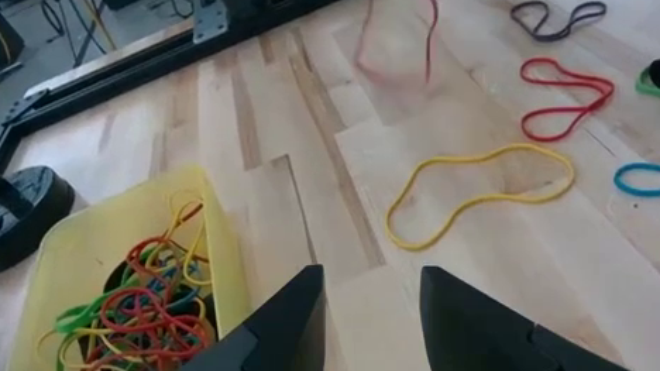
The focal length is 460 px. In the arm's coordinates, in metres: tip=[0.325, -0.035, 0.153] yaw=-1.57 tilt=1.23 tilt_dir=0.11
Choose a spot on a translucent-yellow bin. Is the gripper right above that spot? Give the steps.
Translucent-yellow bin: pixel (85, 246)
Where the gripper would land: below the image
Error right in the image ~ -0.235 m
Error up in the image ~ 0.169 m
Image right, in the arm's axes = (cos(yaw), sin(yaw)) = (cos(-1.57), sin(-1.57)) = (0.001, -1.000)
Image up, in the arm's axes = (-sin(yaw), cos(yaw)) = (1.000, 0.001)
Move = error right * image right + error up * image up = -0.235 * (0.001, -1.000) + 0.169 * (1.000, 0.001) = (0.169, 0.235) m
New position = tip + move = (0.325, -0.035) + (0.169, 0.235) = (0.494, 0.200) m
Distance to move = sqrt(0.169**2 + 0.235**2) = 0.289 m
Lined up (within 0.02 m)? 0.289 >= 0.02, so no
